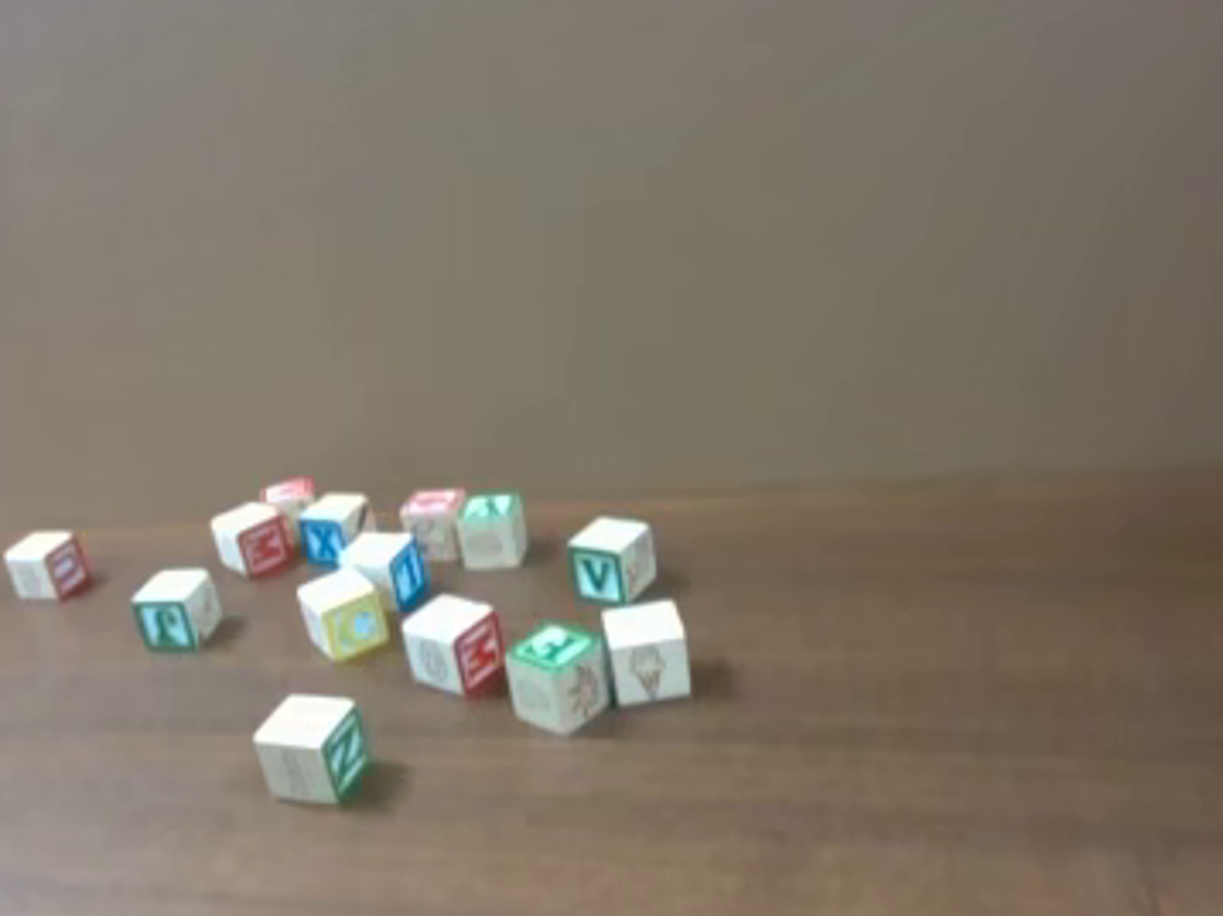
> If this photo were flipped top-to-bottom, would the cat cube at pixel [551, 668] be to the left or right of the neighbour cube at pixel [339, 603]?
right
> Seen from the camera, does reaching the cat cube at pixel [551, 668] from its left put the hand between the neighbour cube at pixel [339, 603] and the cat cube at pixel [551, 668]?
yes
